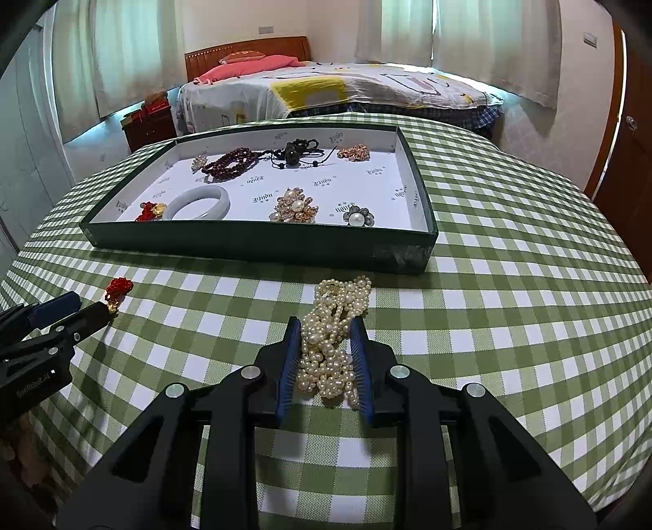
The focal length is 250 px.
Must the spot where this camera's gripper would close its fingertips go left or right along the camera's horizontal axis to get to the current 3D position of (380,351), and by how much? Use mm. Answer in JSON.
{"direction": "right", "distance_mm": 19}

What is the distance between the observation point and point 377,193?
220 mm

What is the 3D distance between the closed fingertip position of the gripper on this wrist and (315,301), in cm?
1.8

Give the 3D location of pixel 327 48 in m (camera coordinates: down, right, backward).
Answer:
(-2.231, 0.016, -1.903)

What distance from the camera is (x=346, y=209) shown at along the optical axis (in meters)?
0.203

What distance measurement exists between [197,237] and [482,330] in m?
0.190

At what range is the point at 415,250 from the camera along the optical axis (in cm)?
13.8

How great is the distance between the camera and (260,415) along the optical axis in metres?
0.059

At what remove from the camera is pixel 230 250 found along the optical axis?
161 millimetres

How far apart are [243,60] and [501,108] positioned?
2.046m

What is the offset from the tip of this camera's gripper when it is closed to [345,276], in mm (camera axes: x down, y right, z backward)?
(-28, 11, -26)

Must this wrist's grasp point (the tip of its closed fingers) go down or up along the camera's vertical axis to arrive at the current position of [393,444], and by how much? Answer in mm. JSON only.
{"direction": "down", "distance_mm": 44}

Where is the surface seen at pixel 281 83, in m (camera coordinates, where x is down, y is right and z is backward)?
(-0.444, -0.110, -0.501)

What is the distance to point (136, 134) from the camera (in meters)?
1.431

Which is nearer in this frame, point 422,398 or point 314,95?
point 422,398

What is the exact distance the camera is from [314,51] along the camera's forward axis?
2.042m

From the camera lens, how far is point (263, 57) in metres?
1.632

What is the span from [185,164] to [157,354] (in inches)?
11.56

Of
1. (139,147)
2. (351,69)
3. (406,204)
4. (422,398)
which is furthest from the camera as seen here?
(139,147)

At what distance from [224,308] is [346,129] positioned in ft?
0.828

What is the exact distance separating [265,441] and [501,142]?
181.9 centimetres

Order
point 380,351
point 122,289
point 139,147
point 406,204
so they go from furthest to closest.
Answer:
point 139,147 > point 406,204 > point 122,289 > point 380,351

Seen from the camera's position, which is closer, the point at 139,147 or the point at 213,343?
the point at 213,343

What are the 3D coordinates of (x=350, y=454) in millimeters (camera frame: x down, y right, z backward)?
(83, 11, -86)

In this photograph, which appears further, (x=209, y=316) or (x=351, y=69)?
(x=351, y=69)

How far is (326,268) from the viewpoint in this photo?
0.161 metres

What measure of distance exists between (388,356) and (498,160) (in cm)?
39.0
